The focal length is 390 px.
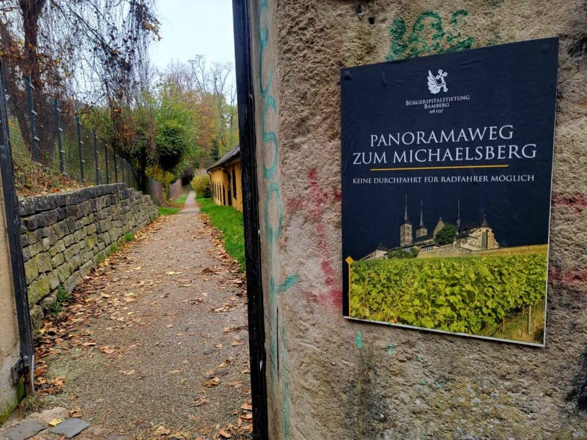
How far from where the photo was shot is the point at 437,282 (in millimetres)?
1363

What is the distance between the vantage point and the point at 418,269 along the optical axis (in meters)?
1.38

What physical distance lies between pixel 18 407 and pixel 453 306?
12.0ft

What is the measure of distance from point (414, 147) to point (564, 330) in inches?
29.0

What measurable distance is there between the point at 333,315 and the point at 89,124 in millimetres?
12953

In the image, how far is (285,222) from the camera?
5.24ft

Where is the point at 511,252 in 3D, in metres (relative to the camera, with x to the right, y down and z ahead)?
(0.69, 0.10, 1.25)

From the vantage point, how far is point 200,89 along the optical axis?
44.4 metres

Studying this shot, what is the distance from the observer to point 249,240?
80.4 inches

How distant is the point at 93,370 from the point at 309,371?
3296 mm

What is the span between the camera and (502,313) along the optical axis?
129 centimetres

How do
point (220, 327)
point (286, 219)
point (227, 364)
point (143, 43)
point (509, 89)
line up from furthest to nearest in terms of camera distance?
point (143, 43) > point (220, 327) > point (227, 364) > point (286, 219) > point (509, 89)

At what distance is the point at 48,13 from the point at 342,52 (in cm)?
695

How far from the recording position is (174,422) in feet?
10.3

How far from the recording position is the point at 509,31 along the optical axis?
122 cm

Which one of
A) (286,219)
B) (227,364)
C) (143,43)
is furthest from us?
(143,43)

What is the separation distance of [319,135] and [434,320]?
777 mm

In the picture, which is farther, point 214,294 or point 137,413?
point 214,294

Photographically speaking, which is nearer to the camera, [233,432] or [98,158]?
[233,432]

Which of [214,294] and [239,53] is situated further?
[214,294]

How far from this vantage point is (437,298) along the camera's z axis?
4.48 ft

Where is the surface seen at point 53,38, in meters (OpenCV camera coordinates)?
(-3.85, -2.92, 6.33)

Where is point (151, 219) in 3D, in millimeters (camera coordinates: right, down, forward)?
(-5928, -36, 16406)
